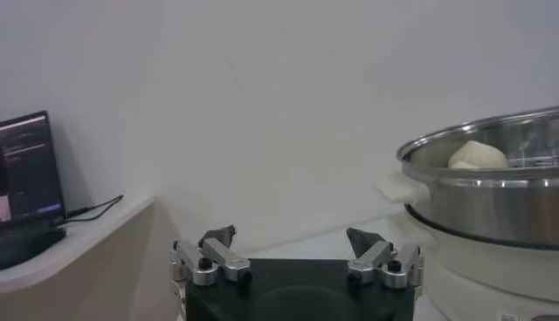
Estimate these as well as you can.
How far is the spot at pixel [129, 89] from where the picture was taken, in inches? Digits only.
26.0

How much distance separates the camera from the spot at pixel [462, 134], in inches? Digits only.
18.1

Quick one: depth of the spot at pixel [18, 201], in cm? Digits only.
64.0

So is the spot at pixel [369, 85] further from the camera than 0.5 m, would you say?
yep

